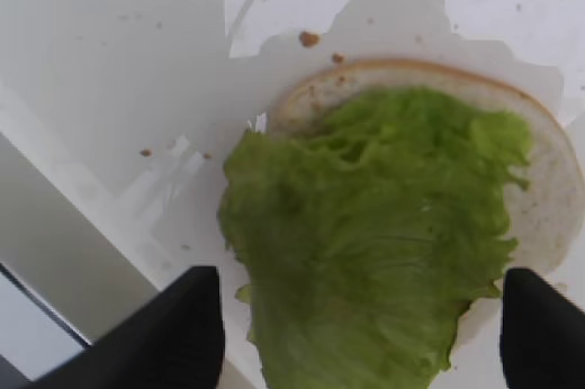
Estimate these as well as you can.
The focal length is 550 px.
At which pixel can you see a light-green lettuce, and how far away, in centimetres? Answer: <371, 245>, 12.8 centimeters
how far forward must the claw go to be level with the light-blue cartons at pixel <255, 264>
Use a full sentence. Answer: No light-blue cartons in view, so I can't say.
